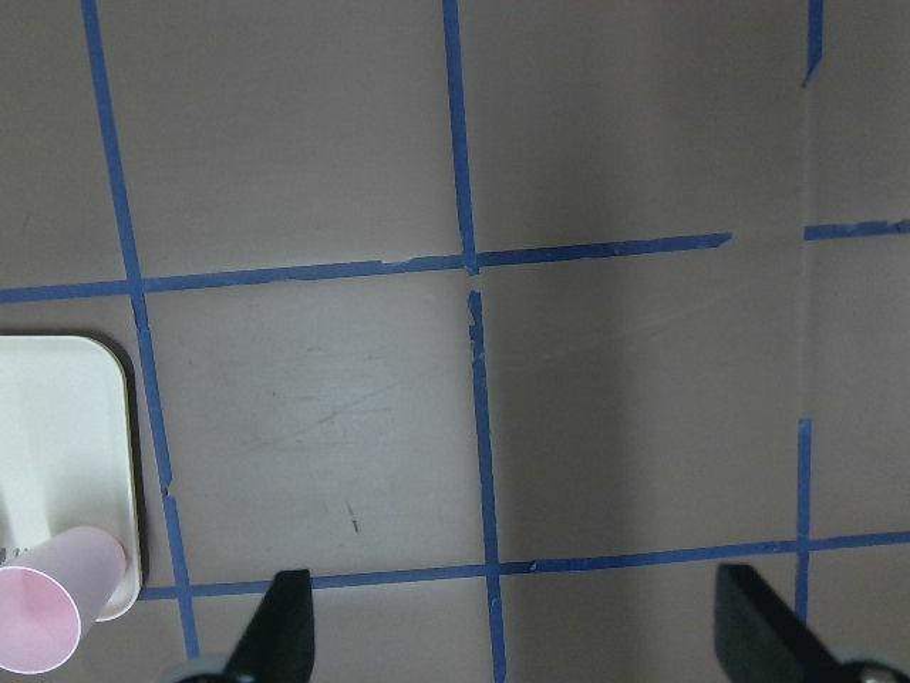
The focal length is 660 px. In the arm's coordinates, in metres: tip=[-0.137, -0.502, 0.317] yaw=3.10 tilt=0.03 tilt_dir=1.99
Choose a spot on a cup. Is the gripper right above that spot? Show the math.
Cup: pixel (59, 584)
Spot straight below the gripper: (474, 362)
Offset right in the picture ≈ -0.271 m
Offset up in the picture ≈ -0.124 m
Picture right, in the arm's axes = (cos(yaw), sin(yaw)) = (cos(3.10), sin(3.10)) = (-0.999, 0.042)
Picture up, in the arm's axes = (-sin(yaw), cos(yaw)) = (-0.042, -0.999)
Move = offset right * picture right + offset up * picture up = -0.271 * (-0.999, 0.042) + (-0.124) * (-0.042, -0.999) = (0.276, 0.112) m
New position = tip + move = (-0.137, -0.502) + (0.276, 0.112) = (0.139, -0.390) m
Length of the move = sqrt(0.276^2 + 0.112^2) = 0.298 m
Lined up (within 0.02 m)? 0.298 >= 0.02, so no
